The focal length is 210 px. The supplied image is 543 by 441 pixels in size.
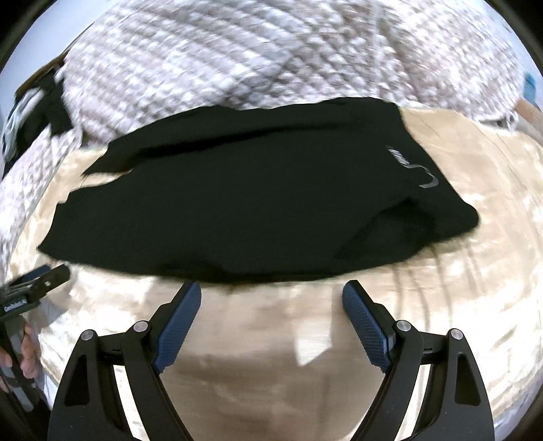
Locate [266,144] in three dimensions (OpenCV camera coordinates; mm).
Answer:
(-4, -98, 230)

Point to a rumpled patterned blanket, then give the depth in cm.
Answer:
(237, 51), 28.6 cm

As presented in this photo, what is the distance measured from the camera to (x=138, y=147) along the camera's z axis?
27.9cm

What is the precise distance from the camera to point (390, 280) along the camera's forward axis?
0.378ft

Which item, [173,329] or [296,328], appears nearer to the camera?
[173,329]

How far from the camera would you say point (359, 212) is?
0.142 m

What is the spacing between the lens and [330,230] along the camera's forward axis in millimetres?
136

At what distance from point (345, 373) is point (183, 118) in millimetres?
442

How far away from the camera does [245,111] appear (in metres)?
0.347

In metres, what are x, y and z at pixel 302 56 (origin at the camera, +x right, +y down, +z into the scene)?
(0.060, -0.320, 0.288)

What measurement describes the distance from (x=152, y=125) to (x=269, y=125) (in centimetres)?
29.0

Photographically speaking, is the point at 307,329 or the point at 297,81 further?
the point at 297,81

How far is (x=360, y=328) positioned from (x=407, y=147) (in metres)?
0.208

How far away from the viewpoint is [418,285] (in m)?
0.107

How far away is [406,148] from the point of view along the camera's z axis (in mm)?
186

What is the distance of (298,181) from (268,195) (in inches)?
1.13

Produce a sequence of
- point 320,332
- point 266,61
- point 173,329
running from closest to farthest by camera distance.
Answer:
point 173,329 < point 320,332 < point 266,61

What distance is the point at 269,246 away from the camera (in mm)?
136
